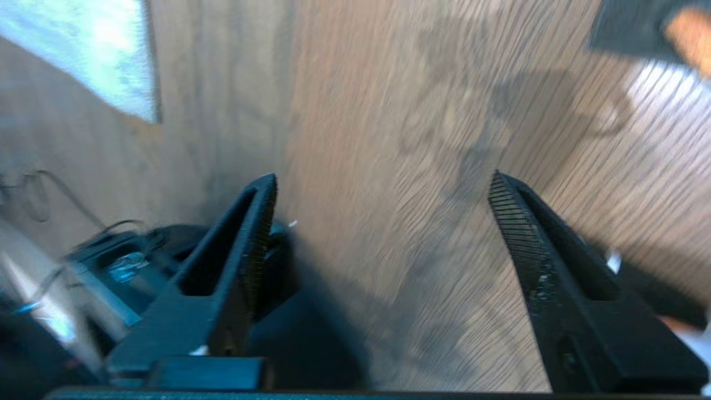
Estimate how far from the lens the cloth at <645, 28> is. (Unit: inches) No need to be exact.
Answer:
approx. 10 in
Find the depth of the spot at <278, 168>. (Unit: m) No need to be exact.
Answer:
approx. 0.51 m
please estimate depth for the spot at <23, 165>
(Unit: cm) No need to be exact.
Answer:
approx. 115 cm
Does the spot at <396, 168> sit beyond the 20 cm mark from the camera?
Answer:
yes
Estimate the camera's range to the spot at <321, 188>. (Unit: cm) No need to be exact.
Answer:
approx. 48 cm
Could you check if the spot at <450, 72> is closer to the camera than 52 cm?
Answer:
yes
